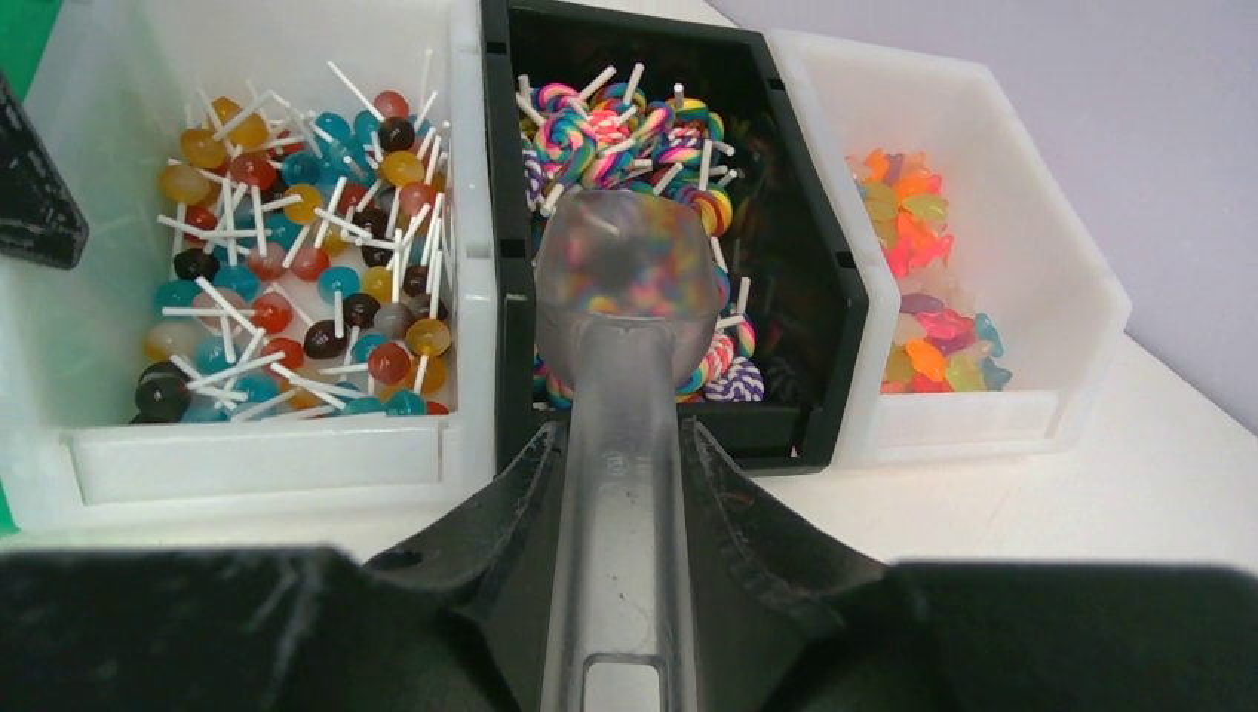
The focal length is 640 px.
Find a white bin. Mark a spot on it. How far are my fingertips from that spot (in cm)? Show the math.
Where the fingertips would meet: at (623, 438), depth ~ 14.9 cm
White bin: at (880, 97), depth ~ 30.9 cm
Forward = object depth - fingertip depth = 30.9 - 14.9 = 16.0 cm
Right of the fingertips ~ 12.3 cm
Down from the fingertips ~ -14.6 cm
Distance = sqrt(forward**2 + right**2 + down**2) = sqrt(16.0**2 + 12.3**2 + (-14.6)**2) = 24.9 cm
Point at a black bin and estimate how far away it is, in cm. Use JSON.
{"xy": [552, 40], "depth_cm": 25.9}
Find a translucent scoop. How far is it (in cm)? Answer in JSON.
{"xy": [626, 278], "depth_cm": 17.1}
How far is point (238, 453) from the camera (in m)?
0.18
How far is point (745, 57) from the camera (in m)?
0.27
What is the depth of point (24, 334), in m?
0.15
